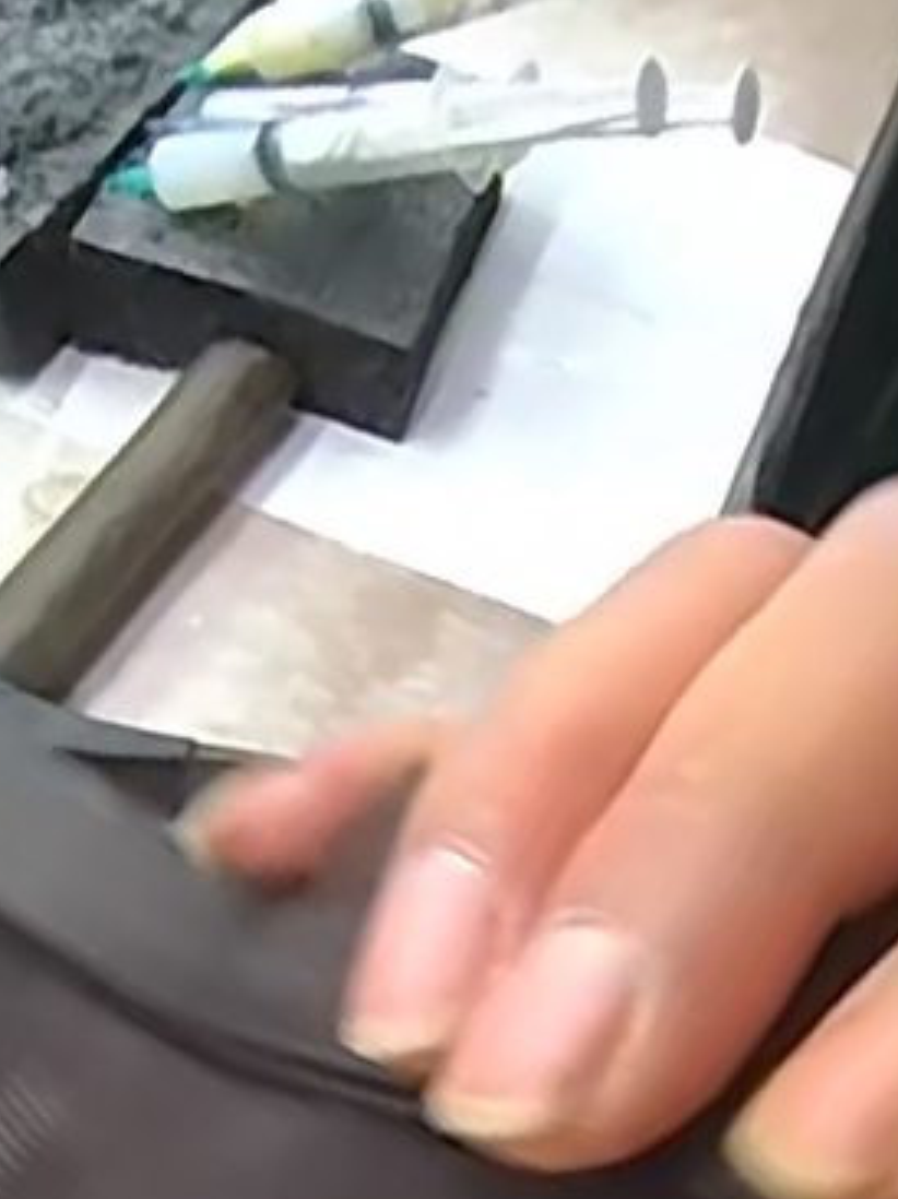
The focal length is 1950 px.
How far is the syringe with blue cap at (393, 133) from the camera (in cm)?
42.5
